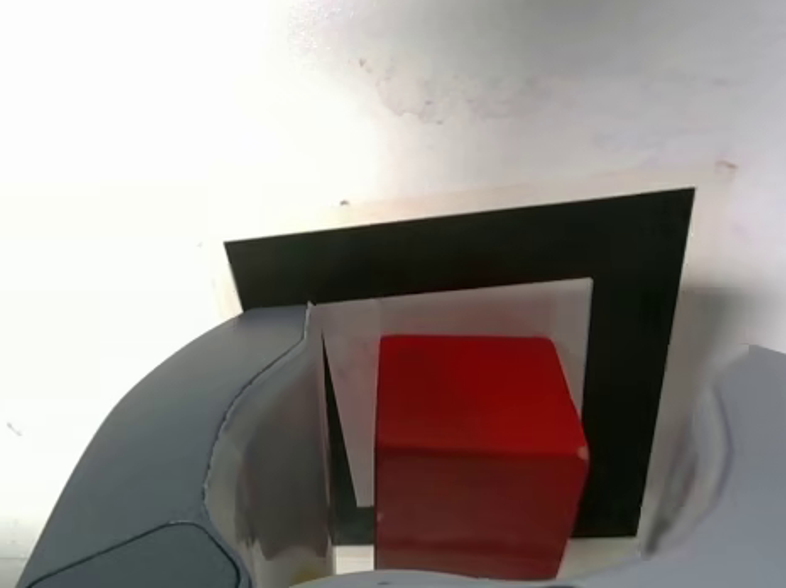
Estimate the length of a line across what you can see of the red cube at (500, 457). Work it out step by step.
Real span ≈ 3.9 cm
Edges: (376, 457), (587, 457)
Span in the image = 587 − 376 = 211 px
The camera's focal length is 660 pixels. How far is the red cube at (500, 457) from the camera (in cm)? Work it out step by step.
Distance from the camera = focal length × real span ÷ span in the image = 660 × 3.9 ÷ 211 = 12.2 cm
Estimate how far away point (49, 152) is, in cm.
13.9
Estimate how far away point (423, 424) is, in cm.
13.2
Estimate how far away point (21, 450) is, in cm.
19.7
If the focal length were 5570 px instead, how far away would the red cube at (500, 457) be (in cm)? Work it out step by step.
Distance from the camera = focal length × real span ÷ span in the image = 5570 × 3.9 ÷ 211 = 103.0 cm
